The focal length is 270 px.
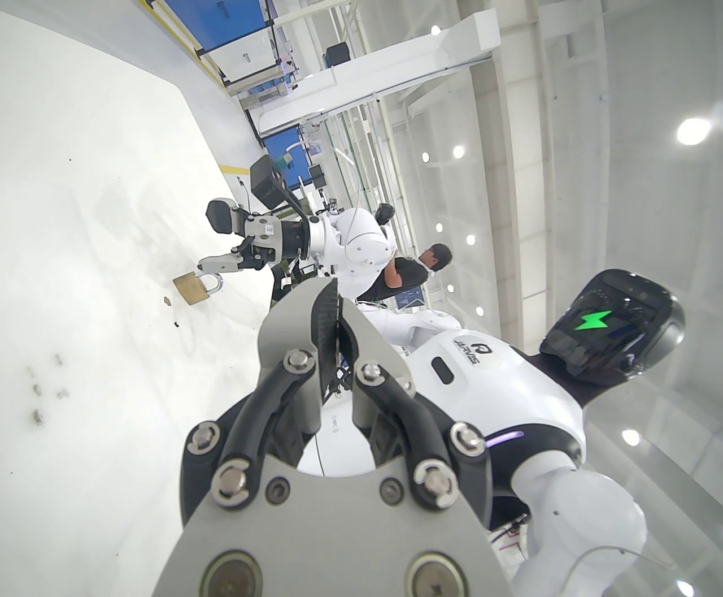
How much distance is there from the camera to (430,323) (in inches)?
27.47

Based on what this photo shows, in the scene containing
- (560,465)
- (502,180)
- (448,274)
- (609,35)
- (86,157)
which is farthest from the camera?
(448,274)

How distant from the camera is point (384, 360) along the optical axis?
0.313 feet

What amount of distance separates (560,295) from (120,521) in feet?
15.389

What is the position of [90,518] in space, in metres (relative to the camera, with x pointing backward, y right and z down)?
(-0.172, -0.180, 0.155)

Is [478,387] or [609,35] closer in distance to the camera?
[478,387]

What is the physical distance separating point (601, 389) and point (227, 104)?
17.948 feet

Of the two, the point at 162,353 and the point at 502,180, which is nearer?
the point at 162,353

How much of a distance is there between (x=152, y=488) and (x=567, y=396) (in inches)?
23.60

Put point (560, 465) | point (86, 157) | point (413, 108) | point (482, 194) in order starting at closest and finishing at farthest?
point (86, 157), point (560, 465), point (482, 194), point (413, 108)

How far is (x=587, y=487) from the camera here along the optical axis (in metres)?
0.303

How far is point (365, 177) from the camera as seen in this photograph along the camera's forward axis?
5660 millimetres

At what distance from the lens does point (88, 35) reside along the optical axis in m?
1.312

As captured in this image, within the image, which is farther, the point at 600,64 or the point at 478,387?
the point at 600,64

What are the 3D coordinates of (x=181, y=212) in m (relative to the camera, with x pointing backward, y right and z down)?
(-0.473, -0.286, -0.159)

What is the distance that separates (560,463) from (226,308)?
0.593m

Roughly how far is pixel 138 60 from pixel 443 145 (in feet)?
14.370

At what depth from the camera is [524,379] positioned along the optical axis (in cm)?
42.9

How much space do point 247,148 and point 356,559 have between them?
5.284 metres

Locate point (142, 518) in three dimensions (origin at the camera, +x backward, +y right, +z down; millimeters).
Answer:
(-211, -169, 183)

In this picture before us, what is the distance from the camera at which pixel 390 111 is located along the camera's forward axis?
5112 mm

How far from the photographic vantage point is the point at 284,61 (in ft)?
13.575

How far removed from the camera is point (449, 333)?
559 millimetres
